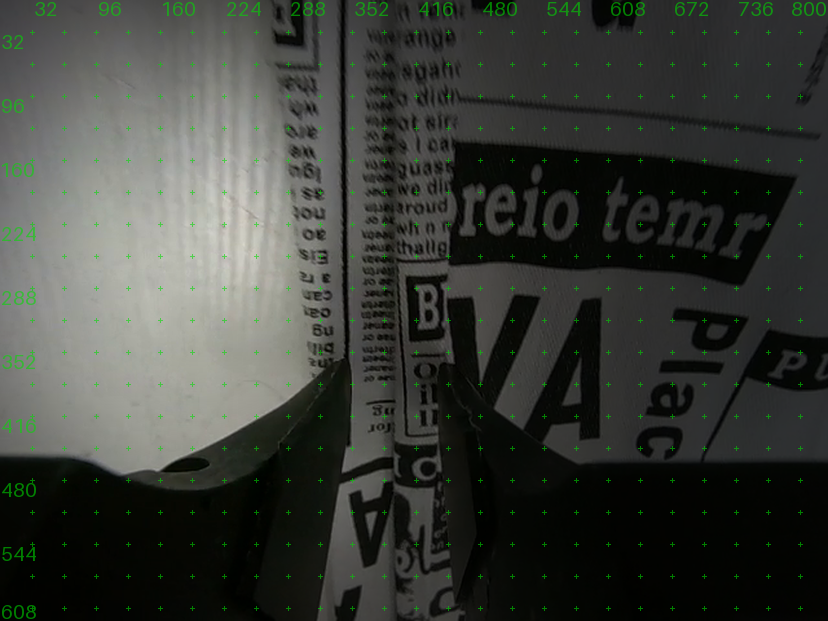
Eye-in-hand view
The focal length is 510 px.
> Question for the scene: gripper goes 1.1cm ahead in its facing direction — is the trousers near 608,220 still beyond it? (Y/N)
Y
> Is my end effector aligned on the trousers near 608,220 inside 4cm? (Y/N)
N
